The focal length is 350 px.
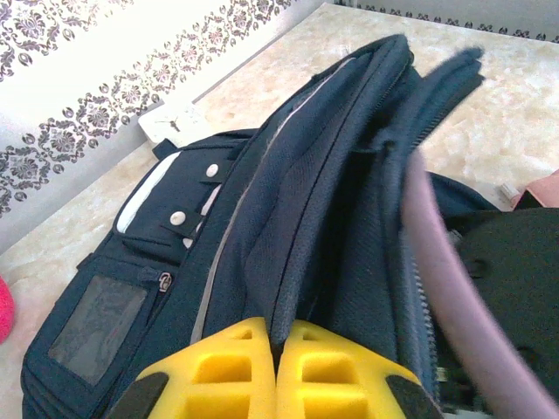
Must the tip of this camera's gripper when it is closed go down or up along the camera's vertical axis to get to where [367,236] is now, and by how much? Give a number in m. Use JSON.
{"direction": "up", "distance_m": 0.028}

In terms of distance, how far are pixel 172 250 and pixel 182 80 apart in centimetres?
36.4

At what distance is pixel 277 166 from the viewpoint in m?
0.116

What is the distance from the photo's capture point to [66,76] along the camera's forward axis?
1.446ft

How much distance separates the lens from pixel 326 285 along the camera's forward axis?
0.299 ft

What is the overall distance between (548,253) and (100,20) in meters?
0.527

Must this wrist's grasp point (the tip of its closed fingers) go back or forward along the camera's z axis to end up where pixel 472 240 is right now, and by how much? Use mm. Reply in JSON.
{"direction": "forward", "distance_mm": 23}

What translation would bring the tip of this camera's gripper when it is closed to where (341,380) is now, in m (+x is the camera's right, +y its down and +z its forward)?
(0.013, 0.001, -0.021)

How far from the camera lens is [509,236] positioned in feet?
0.362

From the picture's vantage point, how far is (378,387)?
60mm

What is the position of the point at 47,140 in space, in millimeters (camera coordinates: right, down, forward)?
(-304, -97, 457)

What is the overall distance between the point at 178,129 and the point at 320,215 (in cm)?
46.1

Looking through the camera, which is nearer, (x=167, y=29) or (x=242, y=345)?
(x=242, y=345)

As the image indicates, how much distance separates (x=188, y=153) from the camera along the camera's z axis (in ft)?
1.277

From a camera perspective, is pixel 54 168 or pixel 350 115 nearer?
pixel 350 115

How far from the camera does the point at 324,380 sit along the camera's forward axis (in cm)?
7.3

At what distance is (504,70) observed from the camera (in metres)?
0.491

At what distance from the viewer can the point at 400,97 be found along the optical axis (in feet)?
0.334

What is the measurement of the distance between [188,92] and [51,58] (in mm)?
209

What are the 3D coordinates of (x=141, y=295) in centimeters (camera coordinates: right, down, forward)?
(-11.9, 7.5, 30.9)

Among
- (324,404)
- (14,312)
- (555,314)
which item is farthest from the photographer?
(14,312)

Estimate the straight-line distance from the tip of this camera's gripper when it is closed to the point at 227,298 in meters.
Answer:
0.035

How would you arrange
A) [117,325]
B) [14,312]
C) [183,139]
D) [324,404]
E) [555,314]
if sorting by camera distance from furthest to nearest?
1. [183,139]
2. [14,312]
3. [117,325]
4. [555,314]
5. [324,404]

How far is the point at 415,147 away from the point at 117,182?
494 mm

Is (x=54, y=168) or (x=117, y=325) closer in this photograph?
(x=117, y=325)

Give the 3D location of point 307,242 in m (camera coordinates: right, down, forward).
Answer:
(0.008, 0.007, 0.083)

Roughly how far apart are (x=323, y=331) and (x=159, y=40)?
0.545 metres
